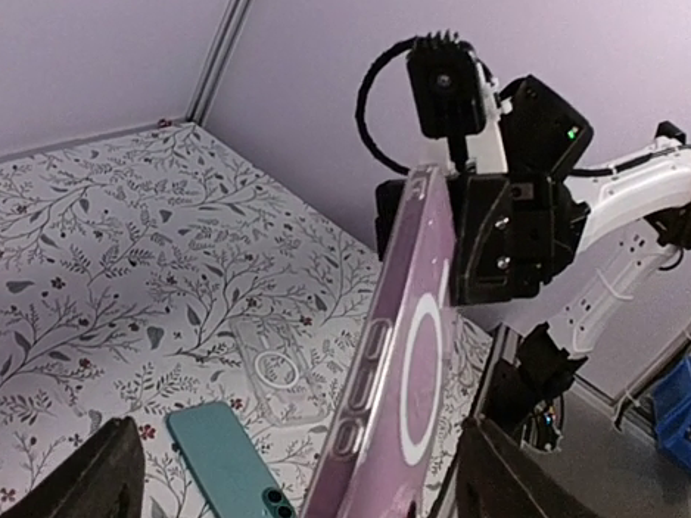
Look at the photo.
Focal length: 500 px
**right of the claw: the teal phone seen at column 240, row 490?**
No

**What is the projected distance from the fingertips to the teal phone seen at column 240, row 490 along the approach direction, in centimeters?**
18.1 cm

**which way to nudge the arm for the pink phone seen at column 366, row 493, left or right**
Right

